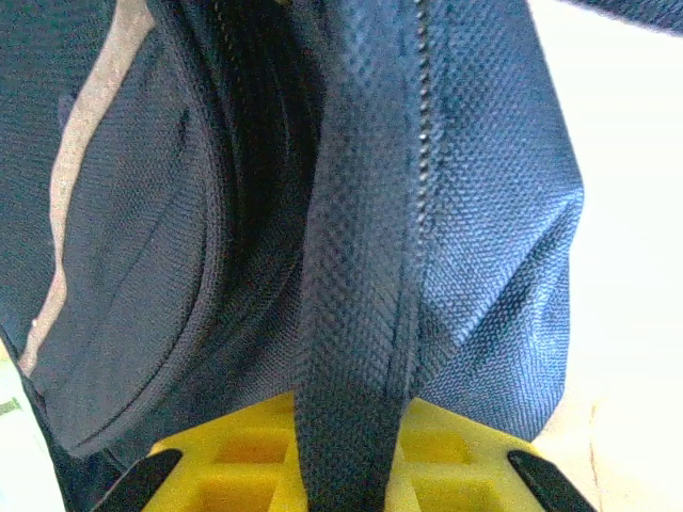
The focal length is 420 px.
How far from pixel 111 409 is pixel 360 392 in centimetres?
13.1

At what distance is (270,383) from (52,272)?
110 millimetres

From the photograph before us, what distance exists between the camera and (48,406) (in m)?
0.202

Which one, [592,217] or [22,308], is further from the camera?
[22,308]

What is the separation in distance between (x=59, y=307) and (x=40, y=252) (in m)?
0.023

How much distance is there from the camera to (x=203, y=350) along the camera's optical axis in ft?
0.395

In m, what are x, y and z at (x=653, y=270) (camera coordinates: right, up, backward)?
(0.068, -0.003, -0.090)

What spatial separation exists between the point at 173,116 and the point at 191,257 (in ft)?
0.114

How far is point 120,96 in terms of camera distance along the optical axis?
0.114 m

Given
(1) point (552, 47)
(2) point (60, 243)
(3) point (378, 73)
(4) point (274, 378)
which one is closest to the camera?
(3) point (378, 73)

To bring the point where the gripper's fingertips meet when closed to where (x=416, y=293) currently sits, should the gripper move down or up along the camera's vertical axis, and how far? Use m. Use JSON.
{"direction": "up", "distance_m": 0.028}

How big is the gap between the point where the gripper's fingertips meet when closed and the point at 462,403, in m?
0.030

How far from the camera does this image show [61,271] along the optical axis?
0.159 meters

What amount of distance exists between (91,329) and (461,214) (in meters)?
0.147

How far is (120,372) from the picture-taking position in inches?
5.74

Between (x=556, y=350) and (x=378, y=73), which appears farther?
(x=556, y=350)

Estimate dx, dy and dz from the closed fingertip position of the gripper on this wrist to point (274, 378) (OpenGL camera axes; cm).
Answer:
(-1.9, 0.0, -2.1)

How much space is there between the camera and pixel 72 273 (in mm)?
154

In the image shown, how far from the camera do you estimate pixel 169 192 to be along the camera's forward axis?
10.8 cm

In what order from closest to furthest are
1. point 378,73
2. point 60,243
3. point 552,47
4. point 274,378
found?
point 378,73, point 552,47, point 274,378, point 60,243

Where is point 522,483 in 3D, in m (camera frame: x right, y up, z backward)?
(0.025, -0.031, -0.056)

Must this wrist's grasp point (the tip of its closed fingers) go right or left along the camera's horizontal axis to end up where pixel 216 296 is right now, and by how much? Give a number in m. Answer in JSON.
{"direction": "left", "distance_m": 0.032}

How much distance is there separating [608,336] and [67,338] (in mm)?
192

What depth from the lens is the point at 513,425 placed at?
10.9 cm

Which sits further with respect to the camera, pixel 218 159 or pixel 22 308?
pixel 22 308

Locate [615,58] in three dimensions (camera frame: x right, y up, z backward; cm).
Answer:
(5.5, 3.9, -8.3)

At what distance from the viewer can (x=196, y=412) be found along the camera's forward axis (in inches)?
5.57
